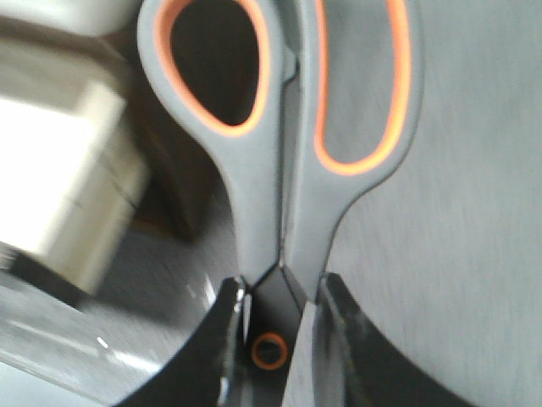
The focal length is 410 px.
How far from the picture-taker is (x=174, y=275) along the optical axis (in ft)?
1.149

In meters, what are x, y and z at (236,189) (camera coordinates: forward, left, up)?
(0.121, 0.011, 0.001)

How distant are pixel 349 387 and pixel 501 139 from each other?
0.448 metres

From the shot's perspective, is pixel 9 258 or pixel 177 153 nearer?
pixel 9 258

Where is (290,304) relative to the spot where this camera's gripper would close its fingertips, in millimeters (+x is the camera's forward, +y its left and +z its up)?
(8, -4, -1)

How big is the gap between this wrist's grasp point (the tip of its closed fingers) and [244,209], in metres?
0.029

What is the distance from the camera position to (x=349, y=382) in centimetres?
6.7

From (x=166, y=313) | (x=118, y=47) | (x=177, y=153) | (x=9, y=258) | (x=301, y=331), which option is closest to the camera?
(x=301, y=331)

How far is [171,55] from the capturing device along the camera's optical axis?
120 millimetres

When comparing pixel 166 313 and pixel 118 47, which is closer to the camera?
pixel 118 47

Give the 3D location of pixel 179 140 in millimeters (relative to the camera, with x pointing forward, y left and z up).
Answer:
(239, 55, 31)

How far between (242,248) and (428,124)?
0.382 meters

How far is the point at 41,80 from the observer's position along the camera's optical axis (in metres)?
0.201

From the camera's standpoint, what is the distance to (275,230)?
0.406 ft

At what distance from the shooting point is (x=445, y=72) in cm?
48.9

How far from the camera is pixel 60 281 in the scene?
182mm

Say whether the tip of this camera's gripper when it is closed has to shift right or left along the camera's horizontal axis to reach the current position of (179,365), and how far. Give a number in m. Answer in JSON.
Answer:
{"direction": "left", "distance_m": 0.017}

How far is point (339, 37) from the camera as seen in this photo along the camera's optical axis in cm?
51.5

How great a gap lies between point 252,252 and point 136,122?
12.3 cm

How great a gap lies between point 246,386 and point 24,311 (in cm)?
30.2

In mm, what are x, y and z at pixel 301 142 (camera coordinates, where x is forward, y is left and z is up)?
(119, -8, 15)

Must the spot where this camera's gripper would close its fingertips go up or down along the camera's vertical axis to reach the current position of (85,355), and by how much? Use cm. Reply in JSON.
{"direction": "down", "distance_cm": 9.0}

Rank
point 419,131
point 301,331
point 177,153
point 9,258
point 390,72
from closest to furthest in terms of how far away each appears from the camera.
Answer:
1. point 301,331
2. point 9,258
3. point 177,153
4. point 419,131
5. point 390,72

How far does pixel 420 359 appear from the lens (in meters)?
0.325

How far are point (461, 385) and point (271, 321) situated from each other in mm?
262

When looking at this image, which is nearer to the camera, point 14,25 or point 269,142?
point 269,142

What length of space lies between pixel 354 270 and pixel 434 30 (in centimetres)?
34.1
